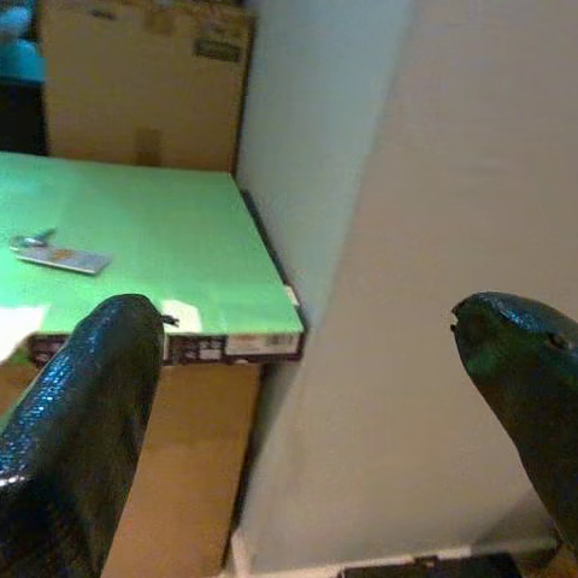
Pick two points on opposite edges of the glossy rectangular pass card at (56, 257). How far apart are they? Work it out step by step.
Physical span ≈ 8.9 cm
Edge pixels: (19, 250), (104, 266)
Apparent span = √((104 − 19)² + (266 − 250)²) = 86 px
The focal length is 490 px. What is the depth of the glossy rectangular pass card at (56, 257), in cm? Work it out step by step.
Distance from the camera = focal length × physical span / apparent span = 490 × 8.9 / 86 = 50.7 cm
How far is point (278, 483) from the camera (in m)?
0.62
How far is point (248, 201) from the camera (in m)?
0.77
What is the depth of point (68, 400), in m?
0.06
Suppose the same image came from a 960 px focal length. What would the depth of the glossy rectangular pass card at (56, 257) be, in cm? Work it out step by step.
Distance from the camera = focal length × physical span / apparent span = 960 × 8.9 / 86 = 99.3 cm
